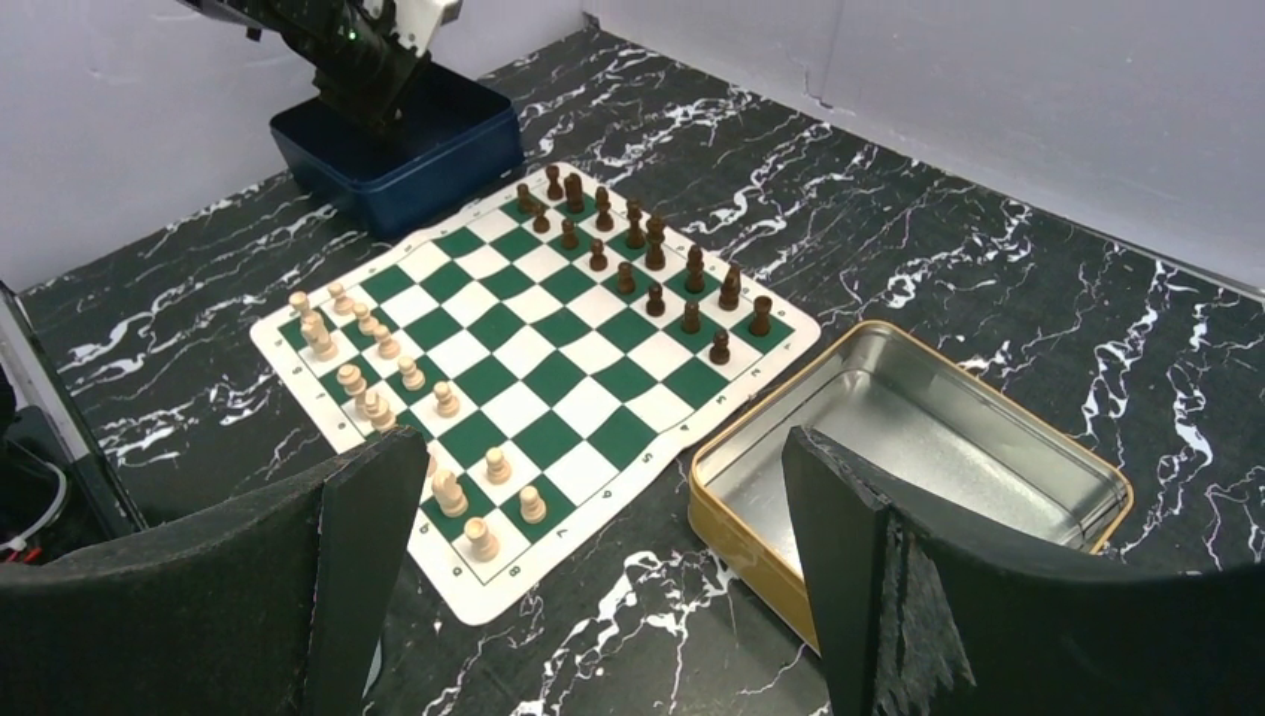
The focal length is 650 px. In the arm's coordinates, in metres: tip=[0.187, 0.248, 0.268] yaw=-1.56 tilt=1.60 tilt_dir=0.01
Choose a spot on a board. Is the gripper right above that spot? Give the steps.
Board: at (591, 388)
Going straight down, the gripper lands: below the picture
Offset right in the picture: about -0.033 m
Offset up in the picture: about 0.217 m
Picture right, in the arm's axes = (cos(yaw), sin(yaw)) = (cos(-1.56), sin(-1.56)) = (0.011, -1.000)
Picture up, in the arm's axes = (-sin(yaw), cos(yaw)) = (1.000, 0.011)
Move = offset right * picture right + offset up * picture up = -0.033 * (0.011, -1.000) + 0.217 * (1.000, 0.011) = (0.217, 0.035) m
Goal = tip + move = (0.187, 0.248) + (0.217, 0.035) = (0.404, 0.283) m
Distance to move = sqrt(0.217^2 + 0.035^2) = 0.220 m
Lined up (within 0.02 m)? 0.220 >= 0.02, so no
